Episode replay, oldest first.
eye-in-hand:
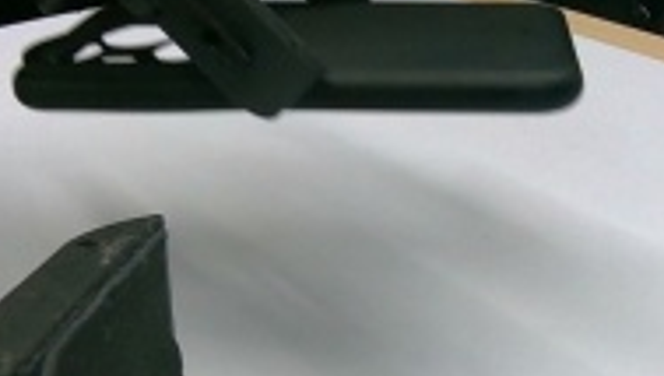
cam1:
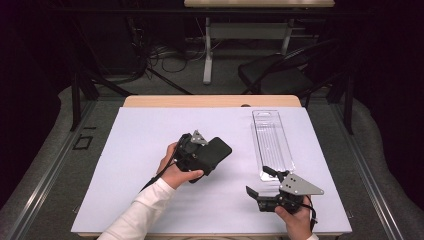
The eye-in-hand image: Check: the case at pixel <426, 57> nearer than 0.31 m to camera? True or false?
True.

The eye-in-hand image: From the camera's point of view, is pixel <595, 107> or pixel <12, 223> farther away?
Of pixel <12, 223> and pixel <595, 107>, the one farther from the camera is pixel <595, 107>.

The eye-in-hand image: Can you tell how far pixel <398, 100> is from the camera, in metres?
The image puts pixel <398, 100> at a depth of 0.20 m.

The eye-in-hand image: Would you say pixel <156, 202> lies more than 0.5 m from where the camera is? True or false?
False.

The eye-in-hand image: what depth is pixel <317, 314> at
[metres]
In camera coordinates, pixel <317, 314> has a depth of 0.28 m.

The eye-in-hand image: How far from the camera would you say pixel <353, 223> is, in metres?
The estimated depth of pixel <353, 223> from the camera is 0.33 m.

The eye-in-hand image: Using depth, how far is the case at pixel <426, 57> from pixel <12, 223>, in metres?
A straight line from the case at pixel <426, 57> to pixel <12, 223> would be 0.21 m long.

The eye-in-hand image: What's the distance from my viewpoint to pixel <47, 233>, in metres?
Pixel <47, 233> is at a depth of 0.33 m.

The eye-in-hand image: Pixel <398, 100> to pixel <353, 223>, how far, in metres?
In the real scene, pixel <398, 100> and pixel <353, 223> are separated by 0.13 m, point to point.

